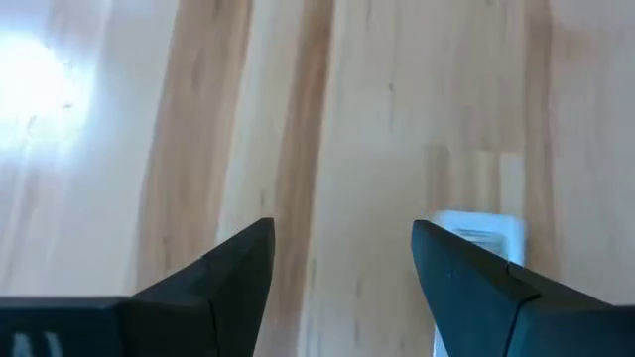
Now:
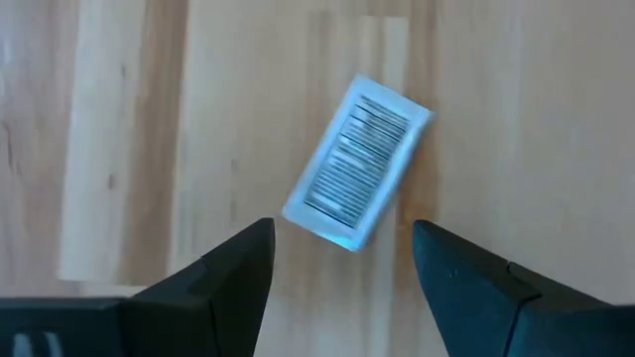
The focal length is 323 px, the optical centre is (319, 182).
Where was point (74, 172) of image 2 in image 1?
hidden
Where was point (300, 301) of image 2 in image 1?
out of view
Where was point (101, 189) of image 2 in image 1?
hidden
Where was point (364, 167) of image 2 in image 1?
hidden
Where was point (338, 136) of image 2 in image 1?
hidden
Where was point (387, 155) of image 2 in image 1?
hidden
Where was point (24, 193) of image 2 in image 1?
hidden
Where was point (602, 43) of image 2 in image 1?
out of view
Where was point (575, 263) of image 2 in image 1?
out of view
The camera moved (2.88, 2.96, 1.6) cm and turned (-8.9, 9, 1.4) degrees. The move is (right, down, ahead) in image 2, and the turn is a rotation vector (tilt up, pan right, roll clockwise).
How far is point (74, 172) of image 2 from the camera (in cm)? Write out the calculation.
In image 1: hidden, so can't triangulate
Depth ~ 12.4 cm
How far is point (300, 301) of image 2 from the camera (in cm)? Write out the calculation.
In image 1: out of view, so can't triangulate
Depth ~ 12.3 cm
